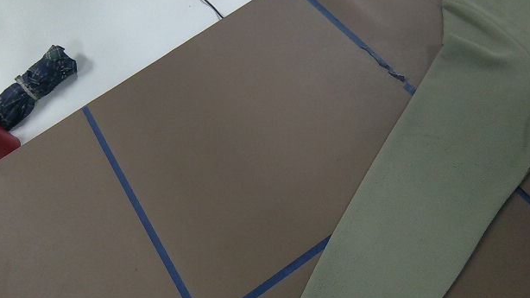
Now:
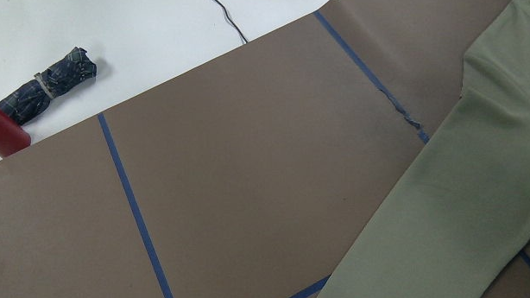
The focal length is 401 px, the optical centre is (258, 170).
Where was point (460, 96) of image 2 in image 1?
[442, 43]
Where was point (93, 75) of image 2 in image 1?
[74, 71]
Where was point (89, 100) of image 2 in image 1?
[73, 97]
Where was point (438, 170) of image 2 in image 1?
[427, 119]
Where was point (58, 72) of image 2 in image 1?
[38, 73]
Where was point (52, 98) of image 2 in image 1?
[36, 99]
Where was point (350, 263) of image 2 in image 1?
[350, 221]
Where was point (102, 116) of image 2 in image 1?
[87, 109]
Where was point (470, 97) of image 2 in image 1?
[452, 43]
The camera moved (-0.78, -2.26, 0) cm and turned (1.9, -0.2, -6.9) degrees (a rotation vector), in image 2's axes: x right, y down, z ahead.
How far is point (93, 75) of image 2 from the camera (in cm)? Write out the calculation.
In image 1: (74, 71)
Lens distortion: small
With the camera's turn undone = (74, 71) rotated by (-1.9, 0.2, 6.9) degrees = (90, 64)
Disparity in y = 64 - 75 = -11 px
Pixels from centre = 64 - 170 = -106 px
Depth = (focal length · move down - pixels from centre · move ahead) / disparity = (401 · (-2.26) - (-106) · 0) / (-11) = (-906.26 - 0) / (-11) = -906.26 / (-11) = 82.4 cm
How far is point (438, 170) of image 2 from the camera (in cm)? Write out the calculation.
In image 1: (427, 119)
Lens distortion: small
With the camera's turn undone = (427, 119) rotated by (-1.9, 0.2, 6.9) degrees = (432, 153)
Disparity in y = 153 - 170 = -17 px
Pixels from centre = 153 - 170 = -17 px
Depth = (focal length · move down - pixels from centre · move ahead) / disparity = (401 · (-2.26) - (-17) · 0) / (-17) = (-906.26 - 0) / (-17) = -906.26 / (-17) = 53.3 cm
